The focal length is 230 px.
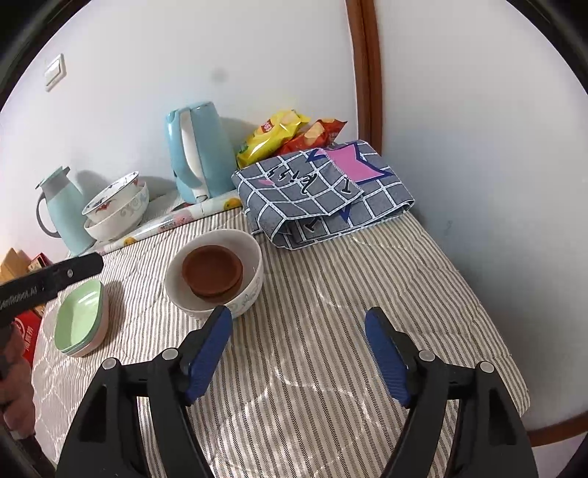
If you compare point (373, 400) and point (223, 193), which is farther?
point (223, 193)

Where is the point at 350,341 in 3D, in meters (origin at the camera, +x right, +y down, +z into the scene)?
(0.055, 0.097, 0.224)

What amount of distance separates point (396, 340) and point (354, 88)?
0.63 metres

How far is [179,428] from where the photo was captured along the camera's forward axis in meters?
0.04

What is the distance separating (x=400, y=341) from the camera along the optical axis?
8.0 centimetres

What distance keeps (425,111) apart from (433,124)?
0.03m

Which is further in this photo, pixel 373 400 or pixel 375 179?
pixel 375 179

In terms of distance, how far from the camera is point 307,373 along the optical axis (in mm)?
206

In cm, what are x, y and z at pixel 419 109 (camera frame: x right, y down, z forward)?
(25.1, -29.3, 35.5)

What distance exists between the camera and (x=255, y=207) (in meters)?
0.32

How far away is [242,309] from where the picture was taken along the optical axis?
229mm

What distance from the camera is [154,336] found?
9.70 inches

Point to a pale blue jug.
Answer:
(63, 210)

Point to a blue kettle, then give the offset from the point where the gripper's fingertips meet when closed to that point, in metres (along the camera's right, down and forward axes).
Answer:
[197,151], offset (-0.189, -0.220, 0.232)

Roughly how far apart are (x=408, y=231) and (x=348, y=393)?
10.01 inches

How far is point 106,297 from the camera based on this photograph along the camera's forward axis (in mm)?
283

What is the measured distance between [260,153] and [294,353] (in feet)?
1.28

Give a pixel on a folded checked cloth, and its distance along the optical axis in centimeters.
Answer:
[323, 191], 35.7 centimeters

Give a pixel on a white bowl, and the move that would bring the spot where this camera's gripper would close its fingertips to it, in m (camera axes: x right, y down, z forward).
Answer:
(250, 254), offset (-0.059, -0.032, 0.138)

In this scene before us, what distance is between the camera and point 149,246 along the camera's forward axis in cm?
37.8
